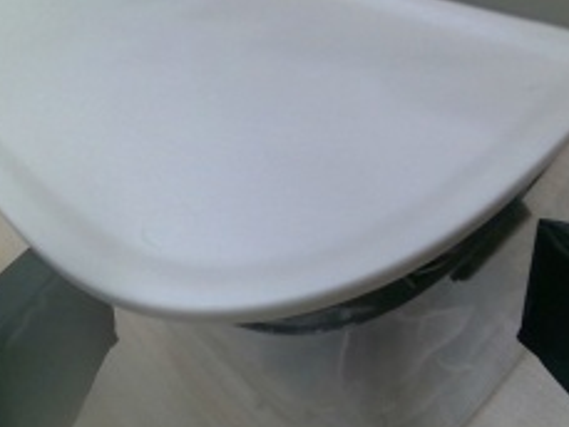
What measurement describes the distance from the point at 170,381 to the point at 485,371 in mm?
116

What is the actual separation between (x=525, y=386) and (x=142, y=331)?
145 mm

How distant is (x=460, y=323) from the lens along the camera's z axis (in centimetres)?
11.7

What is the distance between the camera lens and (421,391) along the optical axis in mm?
127

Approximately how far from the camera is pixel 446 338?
0.380ft

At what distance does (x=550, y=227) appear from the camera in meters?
0.091

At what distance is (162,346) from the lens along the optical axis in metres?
0.217

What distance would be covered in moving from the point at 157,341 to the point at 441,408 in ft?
0.390

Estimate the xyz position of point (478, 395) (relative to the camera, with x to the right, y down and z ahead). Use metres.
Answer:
(0.058, 0.055, 0.162)

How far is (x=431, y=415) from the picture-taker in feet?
0.482

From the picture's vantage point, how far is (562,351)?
0.088 meters

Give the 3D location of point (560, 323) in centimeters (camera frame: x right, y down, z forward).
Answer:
(4.4, 1.8, 8.8)

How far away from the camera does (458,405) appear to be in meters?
0.156

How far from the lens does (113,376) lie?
8.41 inches

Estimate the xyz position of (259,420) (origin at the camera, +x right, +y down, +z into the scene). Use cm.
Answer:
(-0.9, 7.3, 18.9)
